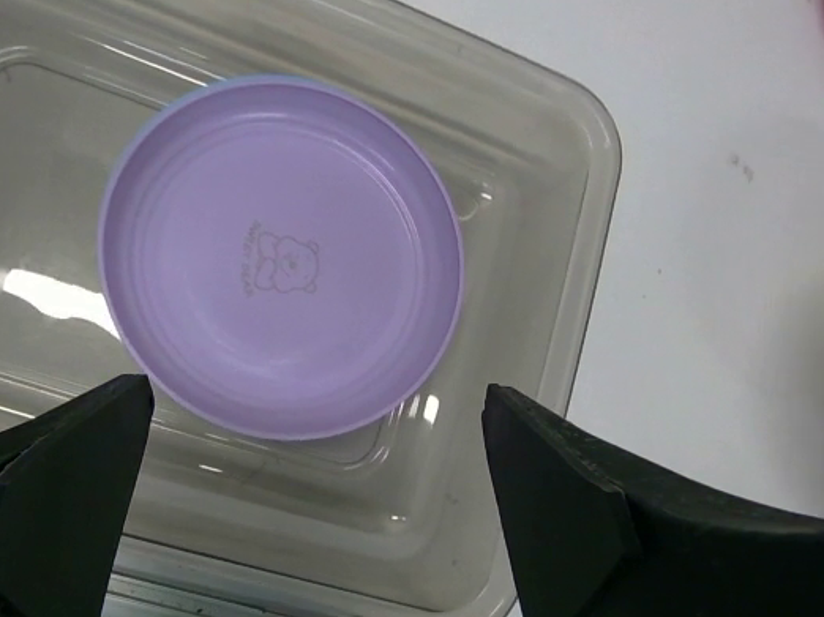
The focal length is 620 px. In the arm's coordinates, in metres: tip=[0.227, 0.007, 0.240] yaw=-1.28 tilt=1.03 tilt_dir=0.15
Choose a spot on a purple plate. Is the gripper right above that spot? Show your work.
Purple plate: at (280, 256)
Spot straight below the gripper: (251, 401)
Error right in the picture ≈ 0.014 m
Error up in the picture ≈ 0.076 m
Picture right, in the arm's axes = (cos(yaw), sin(yaw)) = (cos(-1.28), sin(-1.28)) = (0.287, -0.958)
Picture up, in the arm's axes = (-sin(yaw), cos(yaw)) = (0.958, 0.287)
Move = error right × picture right + error up × picture up = 0.014 × (0.287, -0.958) + 0.076 × (0.958, 0.287) = (0.077, 0.008) m
Target = tip + move = (0.227, 0.007) + (0.077, 0.008) = (0.304, 0.015) m
Length of the move = √(0.077² + 0.008²) = 0.077 m
Lined up (within 0.02 m)? 0.077 ≥ 0.02, so no
